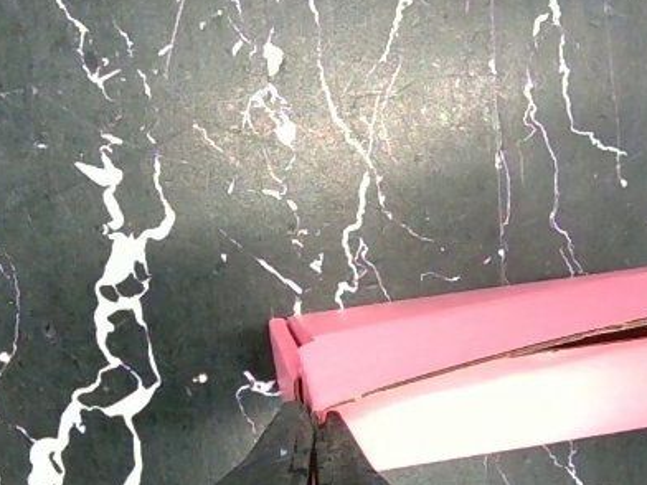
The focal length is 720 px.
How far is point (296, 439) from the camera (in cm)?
12.3
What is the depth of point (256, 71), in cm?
21.6
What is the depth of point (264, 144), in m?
0.220
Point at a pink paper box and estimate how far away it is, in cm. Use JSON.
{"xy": [528, 365], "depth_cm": 15.4}
